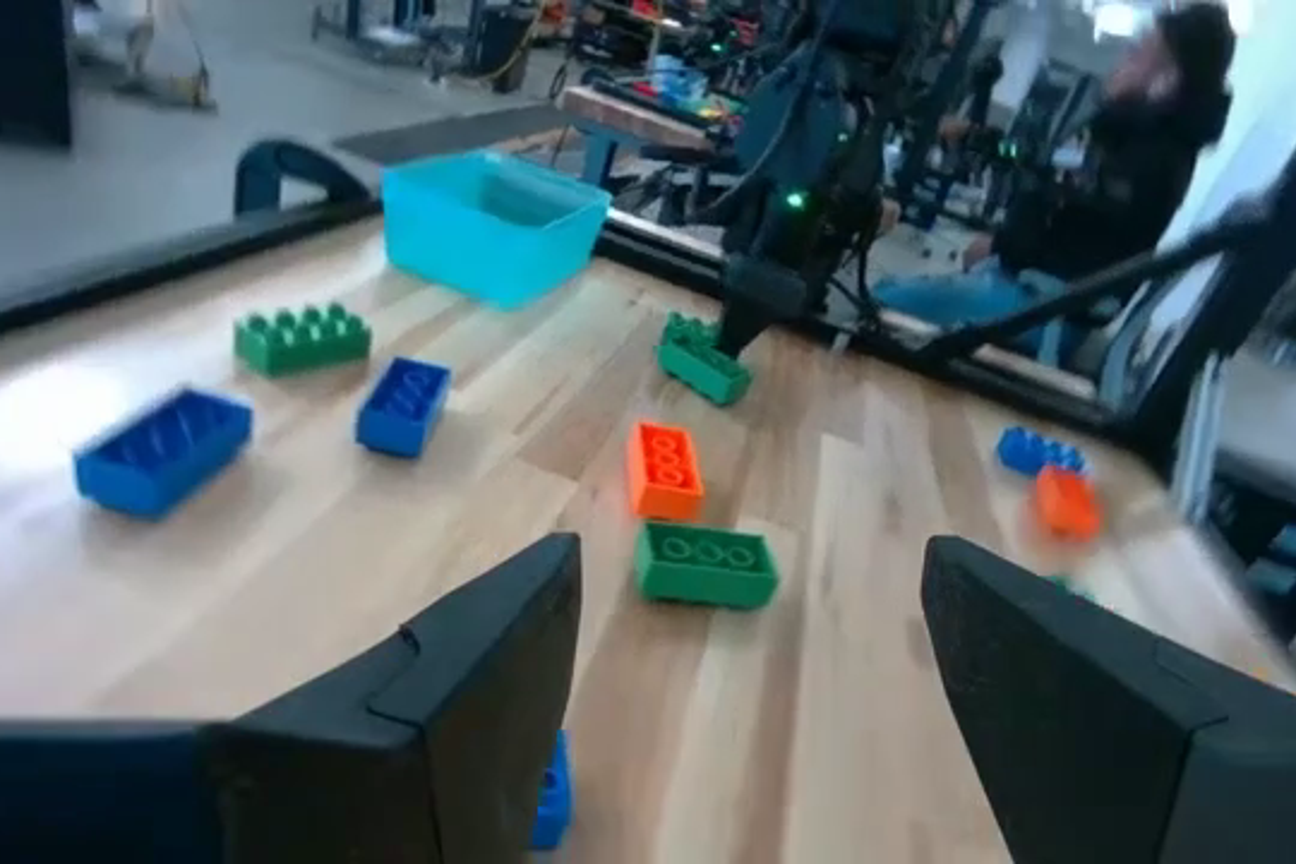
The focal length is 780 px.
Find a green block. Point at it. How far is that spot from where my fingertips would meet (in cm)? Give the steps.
Where the fingertips would meet: at (768, 574), depth ≈ 11.0 cm
Green block: at (704, 565), depth ≈ 36.1 cm
Forward = object depth − fingertip depth = 36.1 − 11.0 = 25.1 cm
Right of the fingertips ≈ -0.7 cm
Down from the fingertips ≈ 3.9 cm
Total distance = √(forward² + right² + down²) = √(25.1² + (-0.7)² + 3.9²) = 25.4 cm
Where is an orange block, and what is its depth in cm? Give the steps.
Location: (668, 490)
Opposite edges: (630, 471), (697, 471)
Size in the image = 697 − 630 = 67 px
Real size ≈ 3.6 cm
Depth = focal length × real size / size in the image = 780 × 3.6 / 67 = 41.9 cm
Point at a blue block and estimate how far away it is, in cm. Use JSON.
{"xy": [171, 447], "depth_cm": 31.5}
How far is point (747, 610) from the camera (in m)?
0.375
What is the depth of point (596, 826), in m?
0.258
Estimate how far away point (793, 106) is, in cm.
55.4
